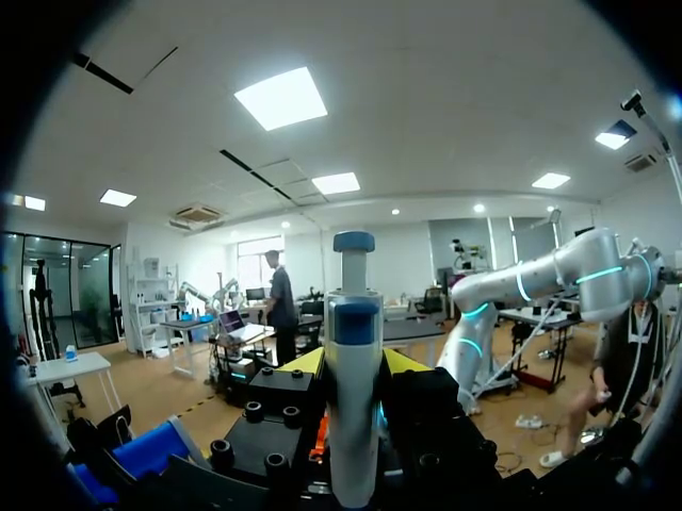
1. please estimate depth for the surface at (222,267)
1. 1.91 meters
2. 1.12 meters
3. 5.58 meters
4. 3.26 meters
3. 5.58 meters
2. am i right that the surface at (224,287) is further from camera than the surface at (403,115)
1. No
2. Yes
2. Yes
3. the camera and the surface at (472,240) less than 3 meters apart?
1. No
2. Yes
1. No
